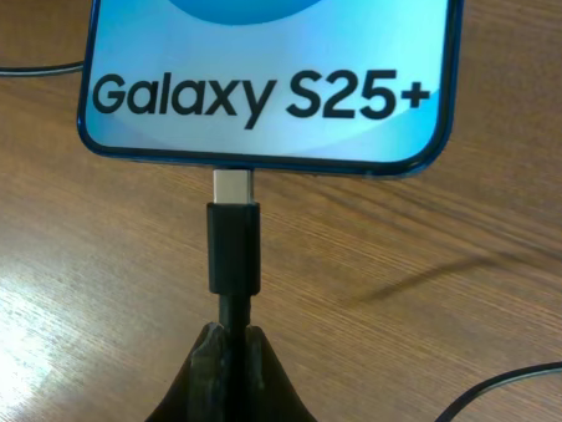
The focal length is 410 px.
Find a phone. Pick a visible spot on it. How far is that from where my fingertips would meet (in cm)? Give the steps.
Where the fingertips would meet: pixel (238, 344), depth ≈ 9.5 cm
Phone: pixel (267, 61), depth ≈ 8.0 cm
Forward = object depth - fingertip depth = 8.0 - 9.5 = -1.5 cm
Right of the fingertips ≈ 0.6 cm
Down from the fingertips ≈ -6.2 cm
Distance = sqrt(forward^2 + right^2 + down^2) = sqrt((-1.5)^2 + 0.6^2 + (-6.2)^2) = 6.4 cm
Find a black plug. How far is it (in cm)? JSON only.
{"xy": [233, 248], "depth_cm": 9.0}
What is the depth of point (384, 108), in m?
0.073
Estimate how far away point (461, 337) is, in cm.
26.2
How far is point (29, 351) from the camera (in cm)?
34.6
